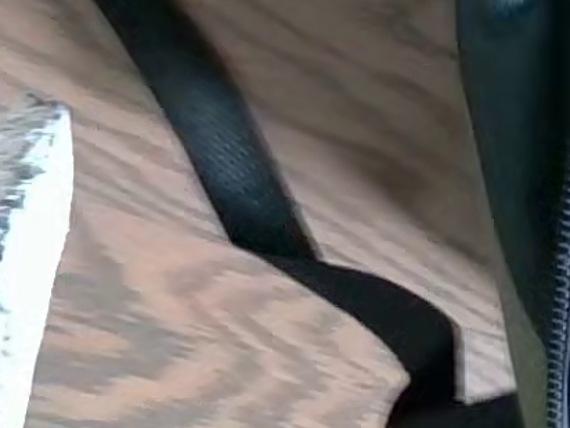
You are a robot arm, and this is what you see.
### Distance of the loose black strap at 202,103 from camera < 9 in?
No.

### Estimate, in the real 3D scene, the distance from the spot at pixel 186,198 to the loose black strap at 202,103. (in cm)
About 4.2 cm.

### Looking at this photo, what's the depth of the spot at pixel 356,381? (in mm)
About 345 mm.

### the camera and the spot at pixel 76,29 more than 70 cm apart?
No.

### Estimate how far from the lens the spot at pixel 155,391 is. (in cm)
About 37.3 cm.

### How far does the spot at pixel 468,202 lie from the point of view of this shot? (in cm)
About 29.8 cm.

